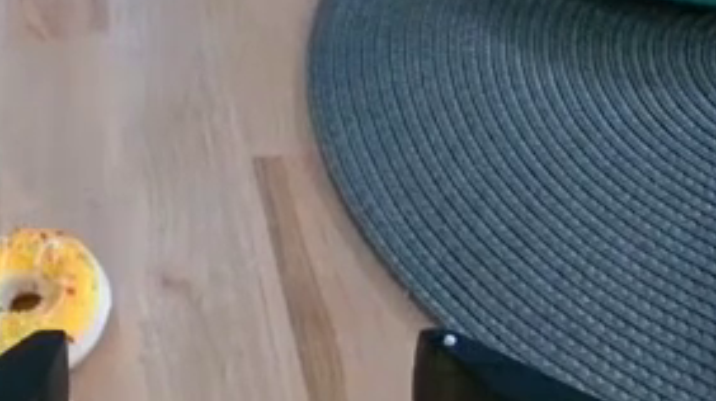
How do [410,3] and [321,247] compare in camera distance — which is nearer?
[321,247]

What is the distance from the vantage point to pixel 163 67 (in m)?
0.313

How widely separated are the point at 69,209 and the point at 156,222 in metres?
0.030

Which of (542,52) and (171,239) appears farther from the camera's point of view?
(542,52)

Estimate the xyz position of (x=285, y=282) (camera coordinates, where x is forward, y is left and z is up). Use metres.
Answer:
(0.253, 0.023, -0.025)

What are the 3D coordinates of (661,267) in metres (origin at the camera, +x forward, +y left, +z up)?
(0.270, -0.088, -0.020)

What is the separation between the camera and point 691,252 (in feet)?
0.901

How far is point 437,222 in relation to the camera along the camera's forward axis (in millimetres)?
273

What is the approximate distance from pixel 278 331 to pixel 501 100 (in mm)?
126

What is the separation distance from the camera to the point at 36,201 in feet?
0.864

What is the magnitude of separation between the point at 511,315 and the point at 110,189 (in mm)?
133

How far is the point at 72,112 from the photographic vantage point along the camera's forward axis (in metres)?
0.293

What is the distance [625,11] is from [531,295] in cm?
15.0

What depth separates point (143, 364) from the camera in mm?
228

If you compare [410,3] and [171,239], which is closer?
[171,239]

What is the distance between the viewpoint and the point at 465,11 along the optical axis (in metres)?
0.347

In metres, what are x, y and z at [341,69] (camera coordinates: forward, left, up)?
(0.317, 0.007, 0.049)

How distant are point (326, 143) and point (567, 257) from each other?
8.5cm

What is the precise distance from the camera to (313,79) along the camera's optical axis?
31.2 cm

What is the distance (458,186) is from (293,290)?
0.221 ft

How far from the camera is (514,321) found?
0.250 m
